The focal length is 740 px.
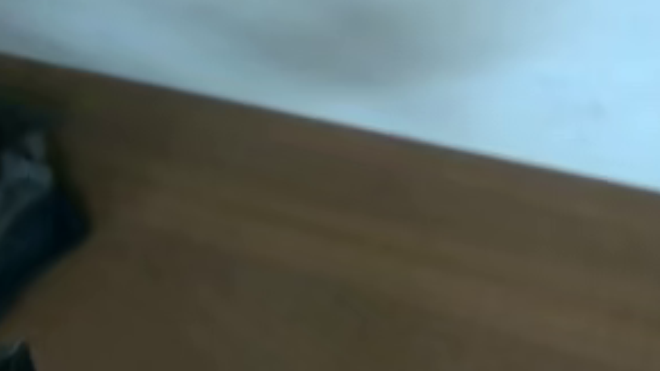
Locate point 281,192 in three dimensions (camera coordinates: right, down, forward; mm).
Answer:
(-44, 5, 695)

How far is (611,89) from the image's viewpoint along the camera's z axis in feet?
1.695

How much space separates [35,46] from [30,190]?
21.8cm

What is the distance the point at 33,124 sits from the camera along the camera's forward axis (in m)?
0.727

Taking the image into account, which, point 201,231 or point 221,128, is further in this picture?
point 221,128

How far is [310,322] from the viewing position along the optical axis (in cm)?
62.3

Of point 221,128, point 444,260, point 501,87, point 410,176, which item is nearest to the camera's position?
point 501,87

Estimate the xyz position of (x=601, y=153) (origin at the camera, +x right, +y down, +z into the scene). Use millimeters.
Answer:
(224, -26, 592)

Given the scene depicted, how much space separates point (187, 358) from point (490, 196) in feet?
0.943

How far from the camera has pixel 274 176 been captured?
706 millimetres

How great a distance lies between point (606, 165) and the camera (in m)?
0.602

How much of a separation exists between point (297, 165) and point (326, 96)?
7.1cm

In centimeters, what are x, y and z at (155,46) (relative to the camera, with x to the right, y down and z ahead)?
(-17.1, -13.8, 73.3)

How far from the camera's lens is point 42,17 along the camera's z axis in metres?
0.778

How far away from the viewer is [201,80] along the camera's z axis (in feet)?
2.489

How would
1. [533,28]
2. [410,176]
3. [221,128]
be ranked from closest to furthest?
[533,28] < [410,176] < [221,128]

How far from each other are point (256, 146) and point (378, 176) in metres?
0.131

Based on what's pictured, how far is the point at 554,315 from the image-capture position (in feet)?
1.886

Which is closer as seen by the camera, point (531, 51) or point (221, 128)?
point (531, 51)

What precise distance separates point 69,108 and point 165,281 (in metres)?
0.260

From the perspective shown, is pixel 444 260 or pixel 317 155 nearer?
pixel 444 260

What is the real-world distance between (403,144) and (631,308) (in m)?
0.245

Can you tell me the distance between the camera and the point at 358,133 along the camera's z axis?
70.9cm
